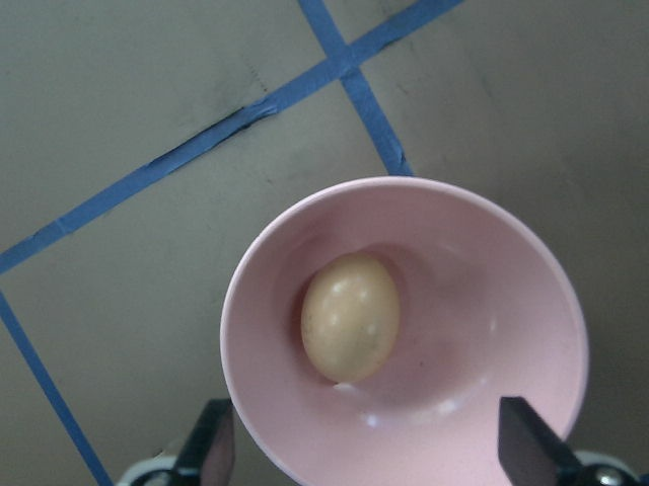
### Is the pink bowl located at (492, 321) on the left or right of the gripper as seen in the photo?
right

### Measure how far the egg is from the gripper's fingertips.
approx. 4.7 cm

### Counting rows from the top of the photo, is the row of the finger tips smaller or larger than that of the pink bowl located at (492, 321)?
larger

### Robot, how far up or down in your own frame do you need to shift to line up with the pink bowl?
2.0 cm up

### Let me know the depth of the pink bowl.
approx. 20.3 cm

